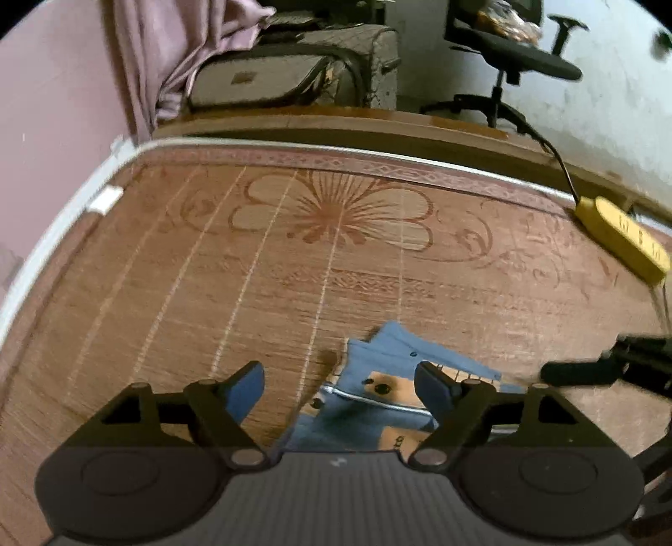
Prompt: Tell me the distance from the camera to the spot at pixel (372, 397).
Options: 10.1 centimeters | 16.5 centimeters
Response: 16.5 centimeters

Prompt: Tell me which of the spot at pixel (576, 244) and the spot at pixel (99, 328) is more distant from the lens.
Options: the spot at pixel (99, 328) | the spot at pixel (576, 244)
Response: the spot at pixel (576, 244)

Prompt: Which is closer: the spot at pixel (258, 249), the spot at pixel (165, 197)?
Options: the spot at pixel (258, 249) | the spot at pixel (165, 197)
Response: the spot at pixel (258, 249)

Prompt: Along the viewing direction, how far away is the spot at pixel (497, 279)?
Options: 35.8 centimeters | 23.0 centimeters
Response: 23.0 centimeters

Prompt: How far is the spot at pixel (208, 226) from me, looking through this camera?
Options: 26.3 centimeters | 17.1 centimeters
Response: 26.3 centimeters

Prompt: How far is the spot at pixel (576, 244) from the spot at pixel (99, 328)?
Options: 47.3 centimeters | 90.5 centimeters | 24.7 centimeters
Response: 47.3 centimeters

